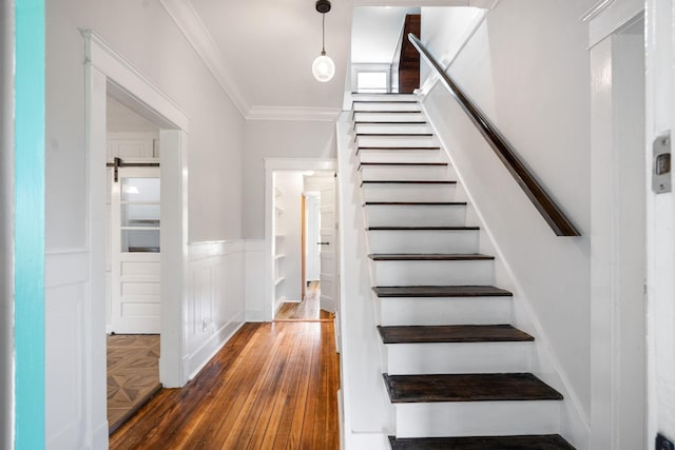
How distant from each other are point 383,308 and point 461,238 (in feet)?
3.01

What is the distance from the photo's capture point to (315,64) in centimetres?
291

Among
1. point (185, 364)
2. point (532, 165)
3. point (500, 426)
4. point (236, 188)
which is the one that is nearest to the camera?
point (500, 426)

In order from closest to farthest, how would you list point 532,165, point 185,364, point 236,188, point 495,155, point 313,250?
point 532,165, point 495,155, point 185,364, point 236,188, point 313,250

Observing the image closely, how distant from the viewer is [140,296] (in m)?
3.98

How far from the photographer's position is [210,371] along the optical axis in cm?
298

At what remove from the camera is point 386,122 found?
387 centimetres

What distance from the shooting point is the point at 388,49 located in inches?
281

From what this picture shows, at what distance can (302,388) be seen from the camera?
2.63 metres

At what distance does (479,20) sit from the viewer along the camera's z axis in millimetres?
2463

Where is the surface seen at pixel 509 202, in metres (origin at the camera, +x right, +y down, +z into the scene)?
(0.99, -0.13, 2.03)

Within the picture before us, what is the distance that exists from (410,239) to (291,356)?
5.62ft

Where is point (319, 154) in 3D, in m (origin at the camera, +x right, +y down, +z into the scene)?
(-0.25, -0.97, 4.85)

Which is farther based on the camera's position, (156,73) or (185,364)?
(185,364)

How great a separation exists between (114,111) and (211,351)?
2604 millimetres

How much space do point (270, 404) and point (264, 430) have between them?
1.04 feet

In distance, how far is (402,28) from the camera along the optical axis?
6.18 m

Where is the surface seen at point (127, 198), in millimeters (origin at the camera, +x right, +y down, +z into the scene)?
(-2433, -305, 4082)

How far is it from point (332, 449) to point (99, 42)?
7.78 feet

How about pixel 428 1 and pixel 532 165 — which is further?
pixel 428 1

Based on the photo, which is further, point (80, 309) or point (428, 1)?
point (428, 1)

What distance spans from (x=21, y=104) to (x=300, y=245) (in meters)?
5.81

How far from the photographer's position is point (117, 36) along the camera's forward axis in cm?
186
